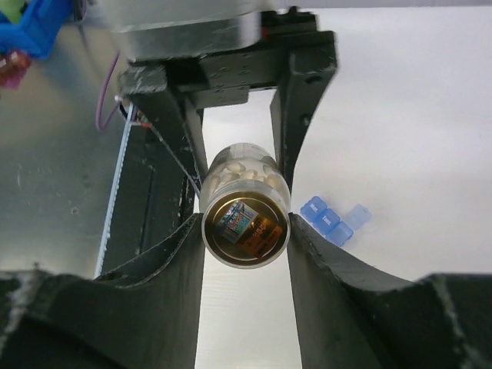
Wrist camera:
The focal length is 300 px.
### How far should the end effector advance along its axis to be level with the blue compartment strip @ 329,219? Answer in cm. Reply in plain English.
Around 17.8 cm forward.

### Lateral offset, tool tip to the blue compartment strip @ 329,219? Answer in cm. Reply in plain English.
Roughly 13.1 cm to the right for the blue compartment strip @ 329,219.

